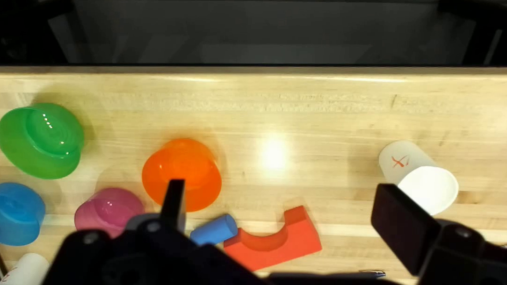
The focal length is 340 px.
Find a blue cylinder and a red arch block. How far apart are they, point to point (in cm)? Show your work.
Blue cylinder: pixel (212, 233), depth ≈ 56.9 cm
Red arch block: pixel (257, 252), depth ≈ 58.2 cm
Gap in the image plane ≈ 8.5 cm
Depth gap = 58.2 - 56.9 = 1.3 cm
Total distance = √(gap in the image plane² + depth gap²) = √(8.5² + 1.3²) = 8.6 cm
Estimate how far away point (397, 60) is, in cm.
138.5
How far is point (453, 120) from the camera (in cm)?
47.5
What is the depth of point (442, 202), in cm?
43.7
